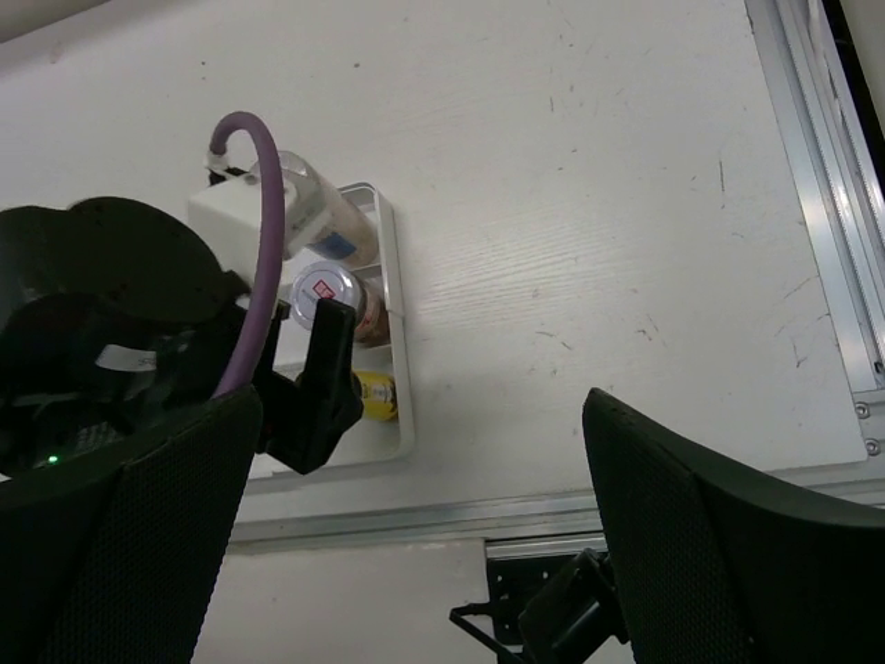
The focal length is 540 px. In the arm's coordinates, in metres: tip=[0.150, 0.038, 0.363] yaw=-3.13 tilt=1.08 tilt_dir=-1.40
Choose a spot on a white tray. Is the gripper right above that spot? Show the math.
White tray: pixel (374, 441)
Going straight down, the gripper lands at: (548, 423)
Error right in the picture ~ -0.167 m
Error up in the picture ~ -0.017 m
Picture right, in the arm's axes = (cos(yaw), sin(yaw)) = (cos(-3.13), sin(-3.13)) = (-1.000, -0.012)
Picture up, in the arm's axes = (-sin(yaw), cos(yaw)) = (0.012, -1.000)
Move = error right * picture right + error up * picture up = -0.167 * (-1.000, -0.012) + (-0.017) * (0.012, -1.000) = (0.167, 0.019) m
Target = tip + move = (0.150, 0.038) + (0.167, 0.019) = (0.317, 0.057) m
Length of the move = sqrt(0.167**2 + 0.019**2) = 0.168 m
Lined up (within 0.02 m)? 0.168 >= 0.02, so no
